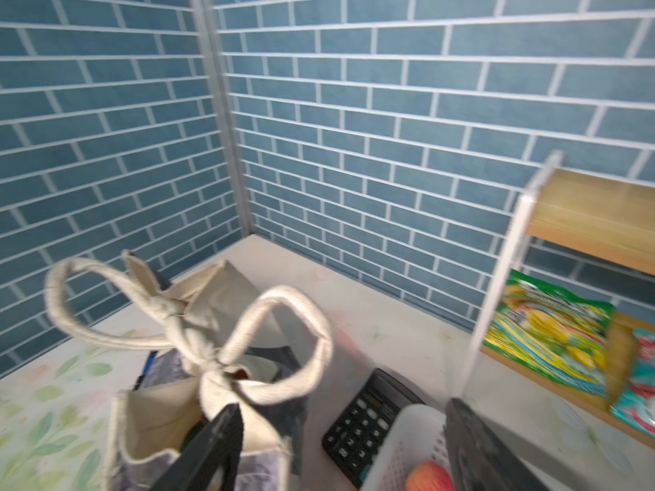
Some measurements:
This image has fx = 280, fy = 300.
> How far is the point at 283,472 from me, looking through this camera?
about 0.166 m
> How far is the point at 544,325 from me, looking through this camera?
about 0.345 m
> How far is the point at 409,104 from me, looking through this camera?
about 0.497 m
